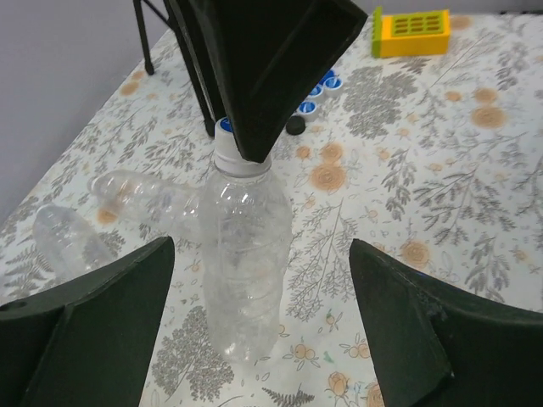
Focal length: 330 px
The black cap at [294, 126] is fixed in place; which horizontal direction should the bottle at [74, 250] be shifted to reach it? right
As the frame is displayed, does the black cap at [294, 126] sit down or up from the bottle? up
